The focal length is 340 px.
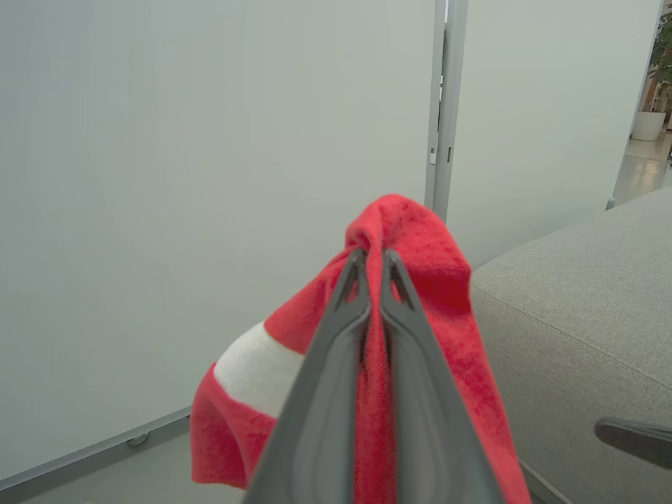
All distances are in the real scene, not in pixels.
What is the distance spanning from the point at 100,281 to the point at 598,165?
1471mm

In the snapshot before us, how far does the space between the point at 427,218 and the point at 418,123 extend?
650mm

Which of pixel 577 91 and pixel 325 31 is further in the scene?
pixel 577 91

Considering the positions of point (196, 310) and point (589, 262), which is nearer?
point (589, 262)

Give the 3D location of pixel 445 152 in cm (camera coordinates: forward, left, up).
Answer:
(76.3, -25.4, 22.9)

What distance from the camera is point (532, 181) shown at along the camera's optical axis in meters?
0.96

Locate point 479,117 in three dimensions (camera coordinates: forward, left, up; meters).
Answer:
(0.767, -0.337, 0.316)

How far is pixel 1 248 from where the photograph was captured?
43.9 cm

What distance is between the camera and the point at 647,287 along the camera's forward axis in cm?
43.5

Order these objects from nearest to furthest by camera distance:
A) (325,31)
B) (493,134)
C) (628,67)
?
(325,31) < (493,134) < (628,67)

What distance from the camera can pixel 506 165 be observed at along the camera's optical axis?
878mm

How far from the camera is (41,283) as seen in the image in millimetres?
475

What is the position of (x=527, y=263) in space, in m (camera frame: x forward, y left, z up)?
(0.541, -0.317, -0.019)

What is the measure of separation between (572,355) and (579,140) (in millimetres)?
921

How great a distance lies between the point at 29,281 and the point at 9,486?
409mm

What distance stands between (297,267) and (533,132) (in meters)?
0.74

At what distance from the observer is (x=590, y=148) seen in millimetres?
1066

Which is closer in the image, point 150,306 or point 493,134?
point 150,306

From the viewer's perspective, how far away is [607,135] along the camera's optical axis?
1089mm

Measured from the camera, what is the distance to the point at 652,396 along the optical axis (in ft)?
1.09

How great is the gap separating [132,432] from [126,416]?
4.2cm

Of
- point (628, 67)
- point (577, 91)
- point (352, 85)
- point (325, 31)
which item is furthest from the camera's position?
point (628, 67)

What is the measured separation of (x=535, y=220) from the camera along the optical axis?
1.05 m
